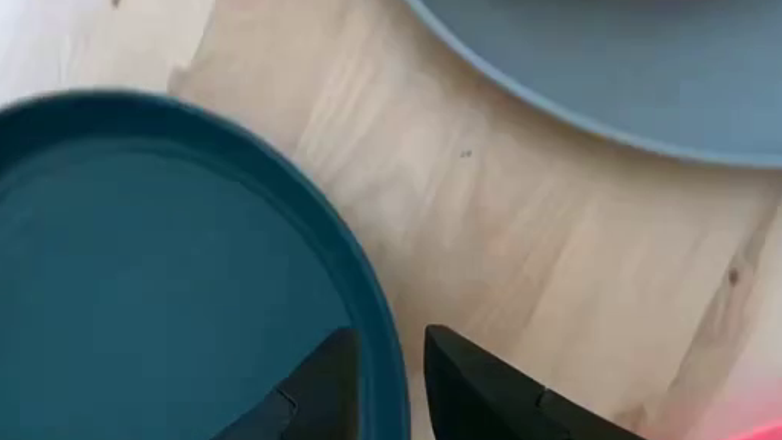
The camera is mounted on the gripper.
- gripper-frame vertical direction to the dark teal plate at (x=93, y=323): Down.
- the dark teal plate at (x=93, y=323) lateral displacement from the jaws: 3.9 inches to the left.
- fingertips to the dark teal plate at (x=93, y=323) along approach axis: 2.5 inches.
